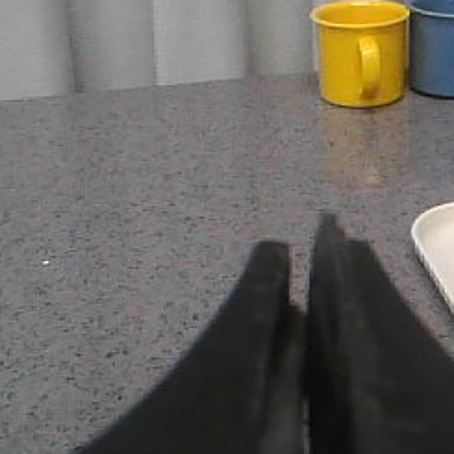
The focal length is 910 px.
width across the yellow mug @ column 362, row 32: 7 cm
the blue mug @ column 453, row 23 depth: 68 cm
